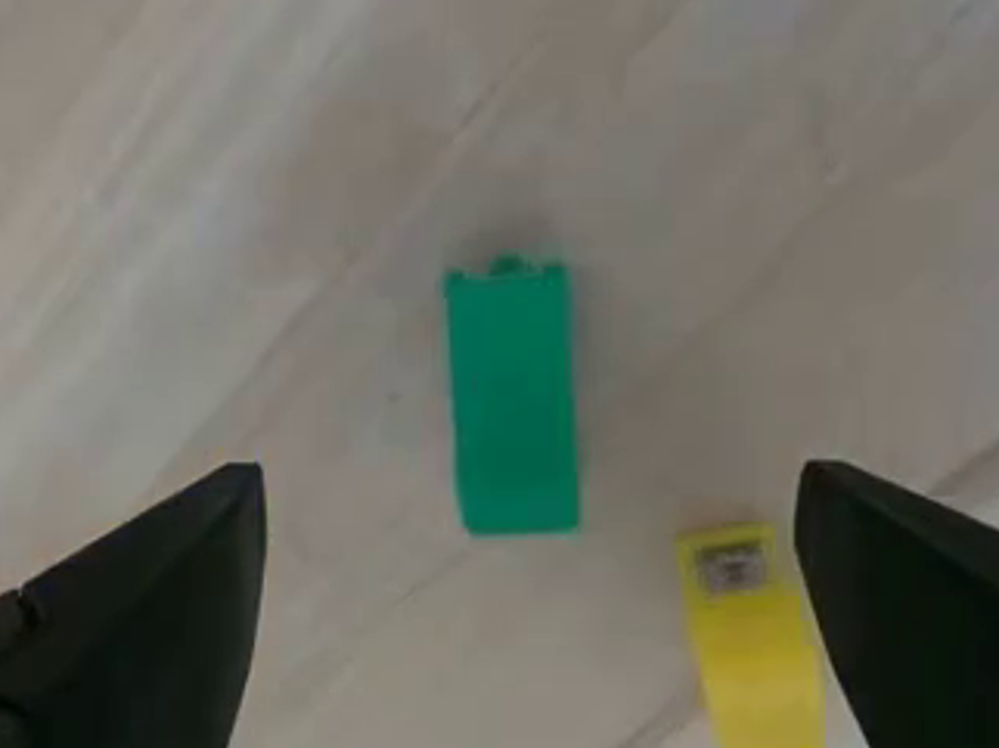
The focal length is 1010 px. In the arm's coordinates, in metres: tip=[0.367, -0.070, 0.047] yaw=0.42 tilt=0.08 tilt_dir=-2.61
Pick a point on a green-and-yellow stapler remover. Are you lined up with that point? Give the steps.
Green-and-yellow stapler remover: at (513, 398)
Where the gripper would land: (527, 378)
Offset right in the image ~ -0.003 m
Offset up in the image ~ -0.003 m
Image right, in the arm's axes = (cos(yaw), sin(yaw)) = (cos(0.42), sin(0.42)) = (0.913, 0.408)
Image up, in the arm's axes = (-sin(yaw), cos(yaw)) = (-0.408, 0.913)
Move = offset right * image right + offset up * image up = -0.003 * (0.913, 0.408) + (-0.003) * (-0.408, 0.913) = (-0.002, -0.004) m
Goal = tip + move = (0.367, -0.070) + (-0.002, -0.004) = (0.365, -0.074) m
Distance to move = sqrt((-0.002)**2 + (-0.004)**2) = 0.004 m
Lined up (within 0.02 m)? 0.004 < 0.02, so yes
